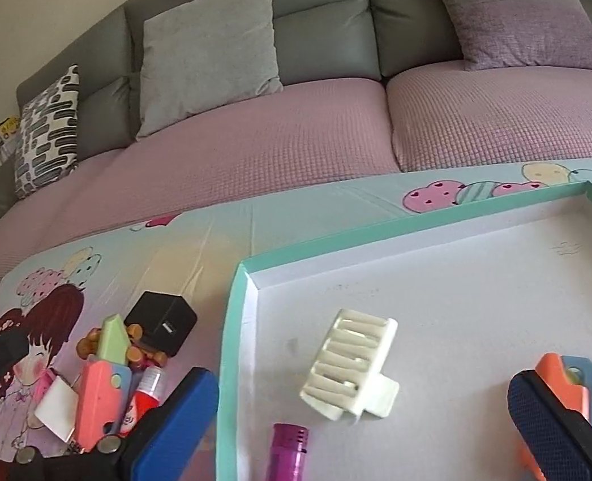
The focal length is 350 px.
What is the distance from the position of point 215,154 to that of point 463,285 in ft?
1.495

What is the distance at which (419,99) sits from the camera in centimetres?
55.5

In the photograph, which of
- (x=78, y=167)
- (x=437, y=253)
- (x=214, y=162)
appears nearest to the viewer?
(x=437, y=253)

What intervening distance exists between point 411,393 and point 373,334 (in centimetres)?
5.0

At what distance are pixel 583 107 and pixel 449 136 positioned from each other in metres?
0.251

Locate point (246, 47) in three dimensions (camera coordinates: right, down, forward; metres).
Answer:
(-0.137, -0.462, 0.742)

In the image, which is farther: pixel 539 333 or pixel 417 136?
pixel 417 136

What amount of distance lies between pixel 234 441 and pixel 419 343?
4.80 inches

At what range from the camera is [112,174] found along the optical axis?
0.706 meters

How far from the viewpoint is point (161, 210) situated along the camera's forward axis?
479 millimetres

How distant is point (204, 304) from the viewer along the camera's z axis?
0.928ft

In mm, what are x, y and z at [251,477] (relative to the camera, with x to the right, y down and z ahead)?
(-30, 128, 159)

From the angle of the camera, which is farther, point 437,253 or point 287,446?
point 437,253

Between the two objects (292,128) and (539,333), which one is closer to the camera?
(539,333)

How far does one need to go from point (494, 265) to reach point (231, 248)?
22.9 centimetres

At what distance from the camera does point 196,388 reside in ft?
0.313

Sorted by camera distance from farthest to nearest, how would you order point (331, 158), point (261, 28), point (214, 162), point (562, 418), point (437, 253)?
point (261, 28)
point (214, 162)
point (331, 158)
point (437, 253)
point (562, 418)

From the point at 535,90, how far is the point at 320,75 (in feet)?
1.747

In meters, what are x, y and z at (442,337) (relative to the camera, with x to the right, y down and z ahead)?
(0.087, 0.058, 0.189)

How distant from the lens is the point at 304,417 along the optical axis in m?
0.181

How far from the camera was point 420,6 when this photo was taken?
70.0 cm

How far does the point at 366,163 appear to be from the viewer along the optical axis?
0.436 m

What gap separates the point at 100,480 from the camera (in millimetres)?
54
